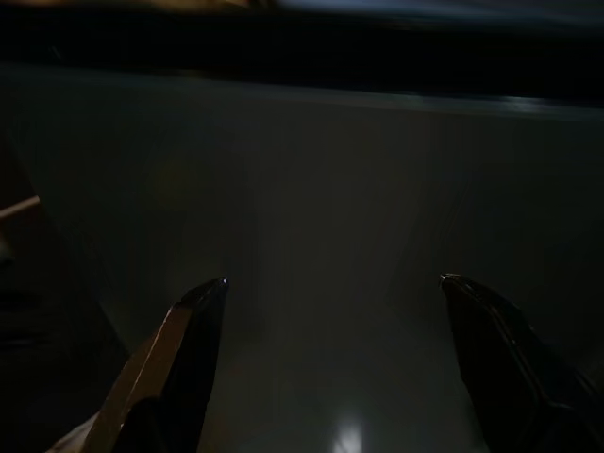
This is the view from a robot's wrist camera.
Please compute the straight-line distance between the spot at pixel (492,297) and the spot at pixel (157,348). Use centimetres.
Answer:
around 7.4 cm
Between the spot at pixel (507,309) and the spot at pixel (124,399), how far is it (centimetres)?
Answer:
around 8.0 cm
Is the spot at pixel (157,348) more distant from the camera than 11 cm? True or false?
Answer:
false
